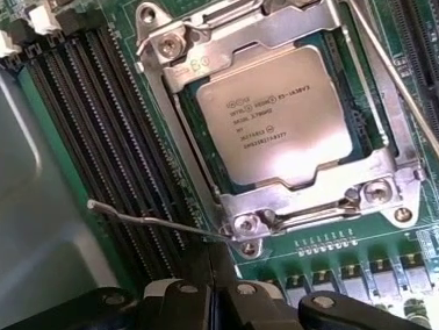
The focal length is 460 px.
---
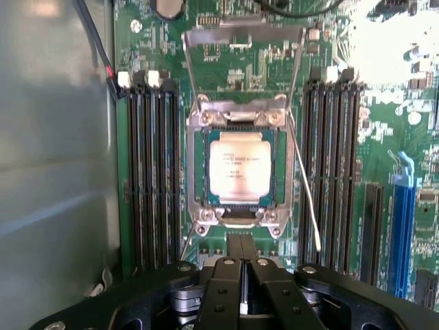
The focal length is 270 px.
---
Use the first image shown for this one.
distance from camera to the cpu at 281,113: 5.9 inches
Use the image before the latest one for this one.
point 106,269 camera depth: 8.0 inches
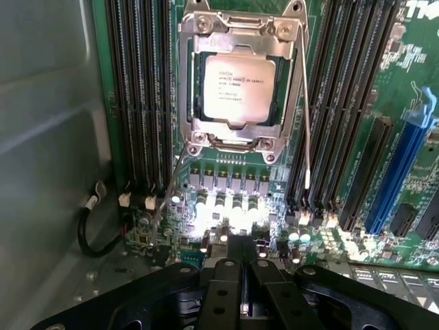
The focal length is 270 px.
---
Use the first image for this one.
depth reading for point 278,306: 4.4 inches
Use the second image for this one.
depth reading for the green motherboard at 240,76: 7.6 inches
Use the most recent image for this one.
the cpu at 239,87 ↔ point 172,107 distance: 1.9 inches
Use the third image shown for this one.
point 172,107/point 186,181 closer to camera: point 172,107
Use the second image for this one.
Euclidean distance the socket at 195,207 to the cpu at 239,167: 1.8 inches
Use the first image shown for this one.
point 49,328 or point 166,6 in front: point 49,328
